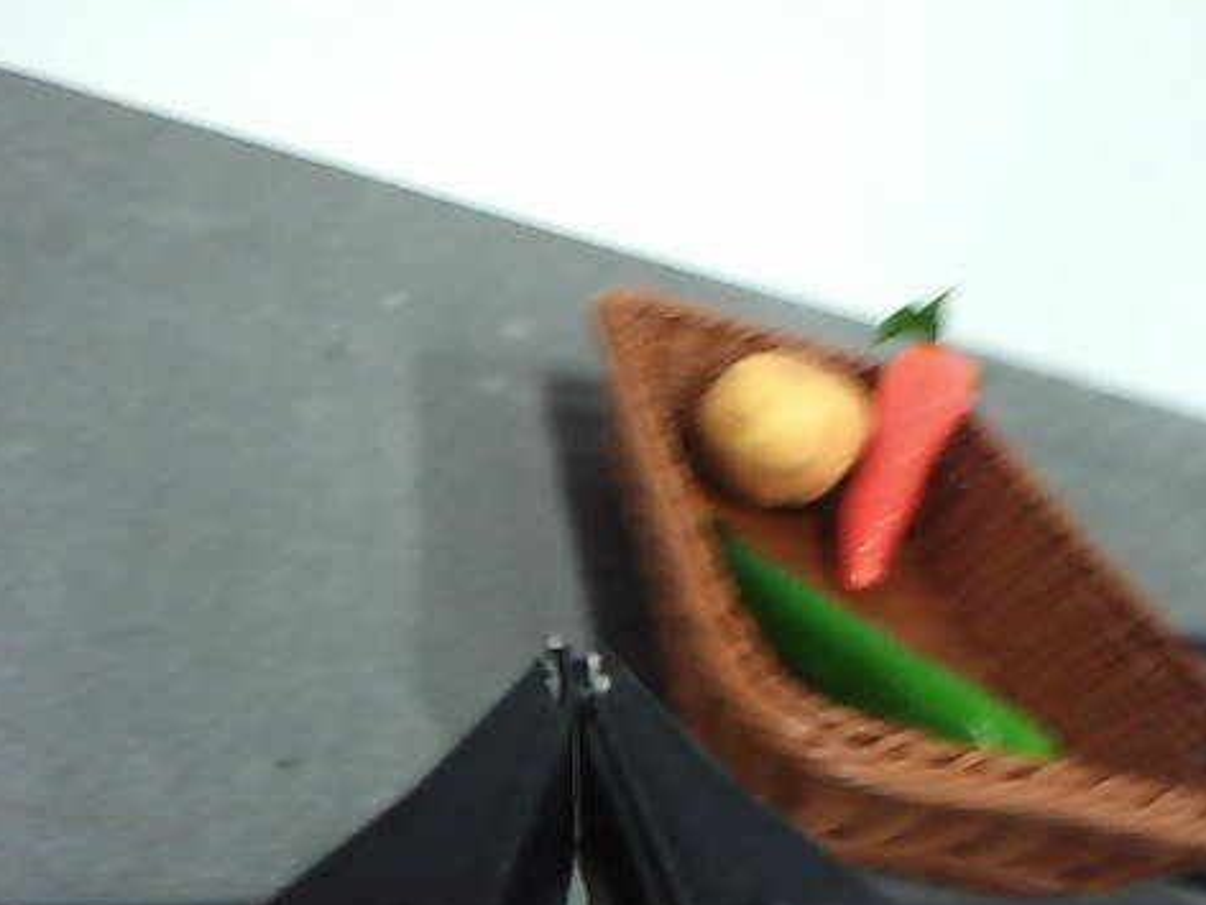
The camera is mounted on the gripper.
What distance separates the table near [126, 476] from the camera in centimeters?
37.7 cm
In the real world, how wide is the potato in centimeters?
6.9 cm
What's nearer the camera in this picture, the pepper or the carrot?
the pepper
